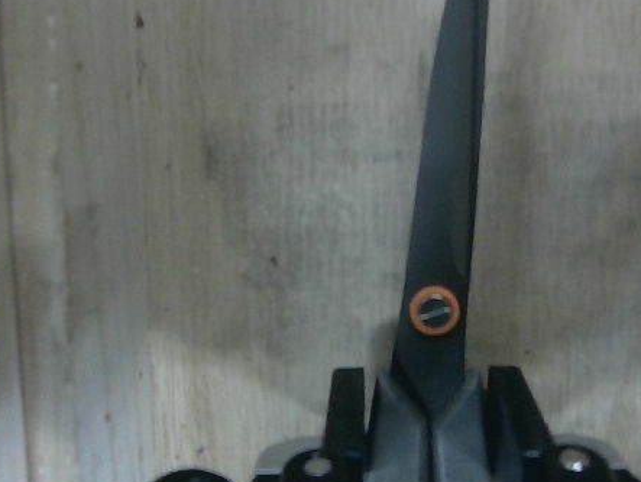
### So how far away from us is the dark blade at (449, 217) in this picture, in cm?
about 13.3 cm

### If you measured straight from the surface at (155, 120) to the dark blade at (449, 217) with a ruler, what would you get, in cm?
about 6.9 cm

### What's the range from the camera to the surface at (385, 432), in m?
about 0.137 m

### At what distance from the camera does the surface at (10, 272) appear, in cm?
about 12.2 cm

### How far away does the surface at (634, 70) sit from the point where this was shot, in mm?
about 140 mm

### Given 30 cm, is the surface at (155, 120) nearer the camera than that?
yes

